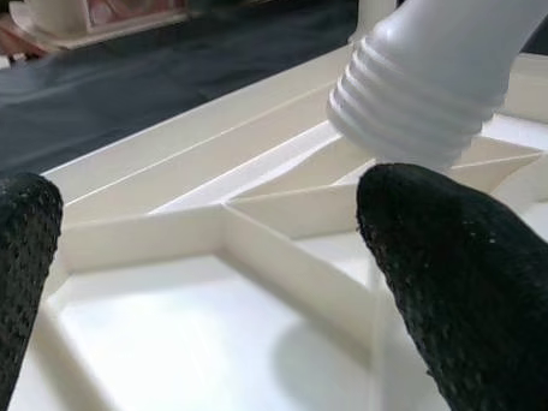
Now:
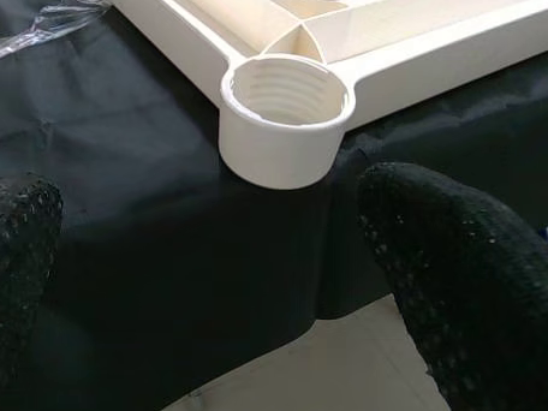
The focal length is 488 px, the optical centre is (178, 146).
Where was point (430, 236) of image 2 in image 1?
on the gripper
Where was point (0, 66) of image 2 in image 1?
out of view
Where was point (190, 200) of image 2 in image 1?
out of view
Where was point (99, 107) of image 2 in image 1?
out of view
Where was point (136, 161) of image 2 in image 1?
out of view
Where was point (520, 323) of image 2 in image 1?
on the gripper
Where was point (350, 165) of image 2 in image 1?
out of view
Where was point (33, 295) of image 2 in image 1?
on the gripper
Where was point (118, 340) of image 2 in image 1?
out of view
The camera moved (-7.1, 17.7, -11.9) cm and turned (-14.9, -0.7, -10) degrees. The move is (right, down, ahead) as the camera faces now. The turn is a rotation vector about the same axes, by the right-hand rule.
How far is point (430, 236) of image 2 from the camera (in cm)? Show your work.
Match in image 1: it moves with the camera, so can't triangulate
Depth: about 7.9 cm
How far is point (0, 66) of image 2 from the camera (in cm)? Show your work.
Match in image 1: out of view, so can't triangulate
Depth: about 27.8 cm
